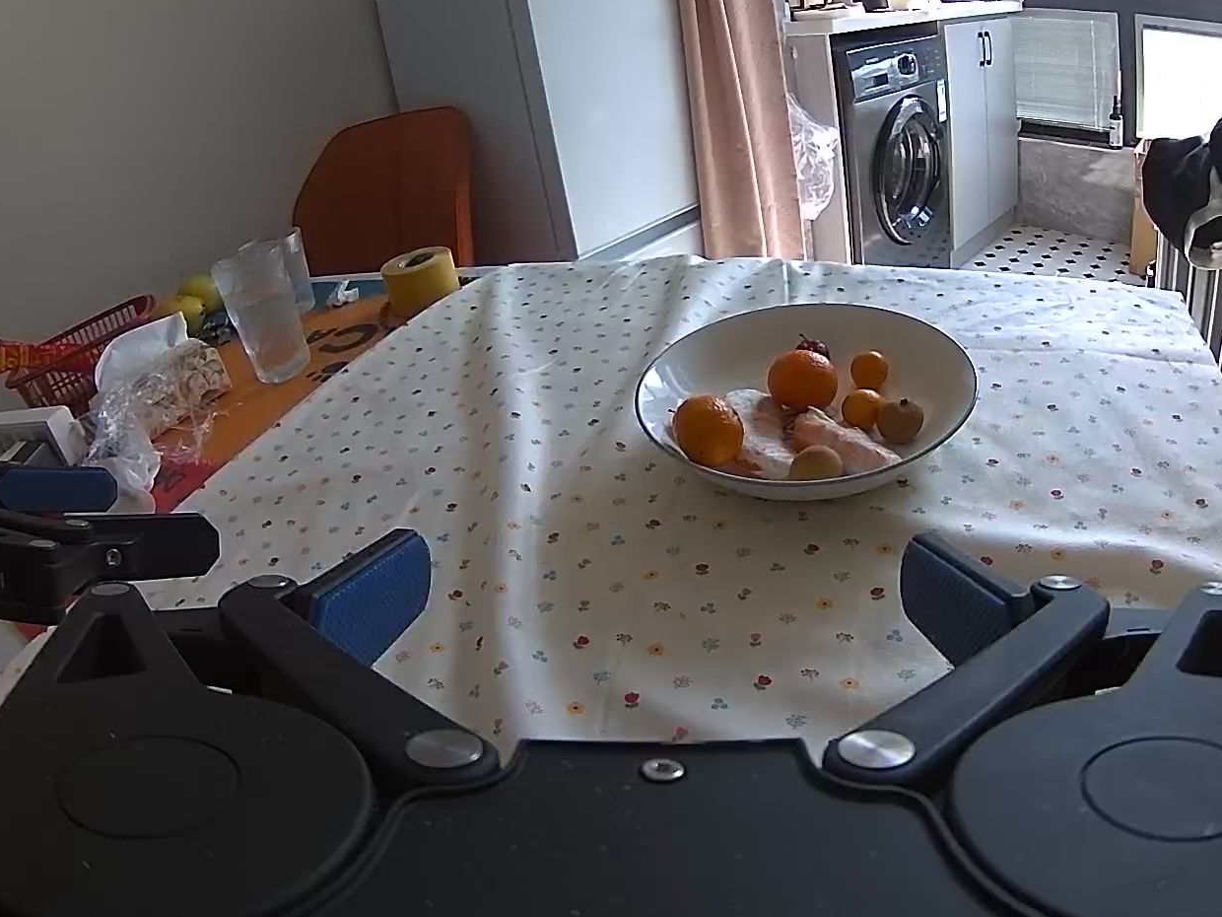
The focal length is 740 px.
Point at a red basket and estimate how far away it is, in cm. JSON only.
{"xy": [62, 379], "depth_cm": 61.5}
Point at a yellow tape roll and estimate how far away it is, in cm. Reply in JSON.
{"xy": [424, 276], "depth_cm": 72.2}
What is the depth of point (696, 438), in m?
0.38
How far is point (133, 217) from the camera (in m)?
1.11
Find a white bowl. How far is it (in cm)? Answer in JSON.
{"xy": [725, 356], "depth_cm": 49.6}
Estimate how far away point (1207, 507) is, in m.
0.31
